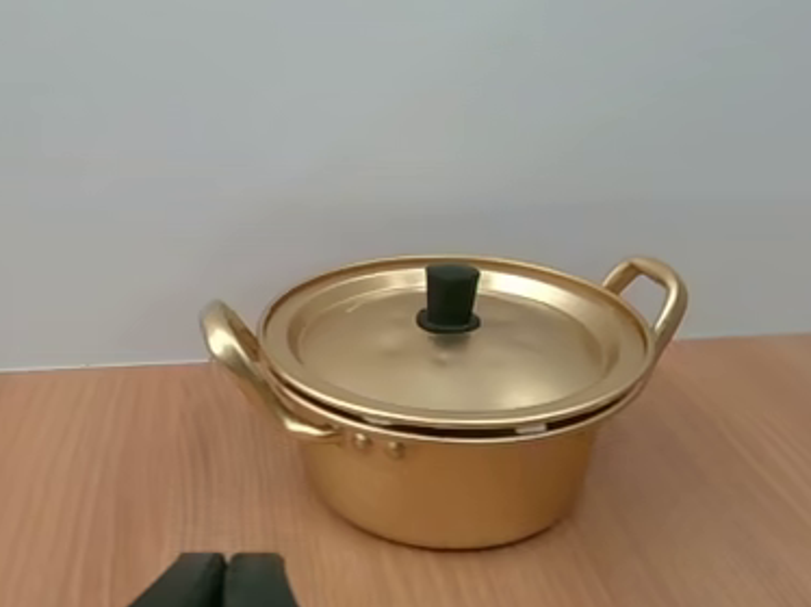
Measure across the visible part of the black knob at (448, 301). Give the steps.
Physical span: about 3.1 cm
Edge pixels: (448, 263), (448, 334)
Span in the image = 334 - 263 = 71 px
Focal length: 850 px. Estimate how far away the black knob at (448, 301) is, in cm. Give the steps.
Depth = focal length * physical span / span in the image = 850 * 3.1 / 71 = 37.1 cm
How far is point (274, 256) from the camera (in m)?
0.479
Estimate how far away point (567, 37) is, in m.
0.434
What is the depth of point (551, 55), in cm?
43.7
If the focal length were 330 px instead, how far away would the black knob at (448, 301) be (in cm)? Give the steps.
Depth = focal length * physical span / span in the image = 330 * 3.1 / 71 = 14.4 cm
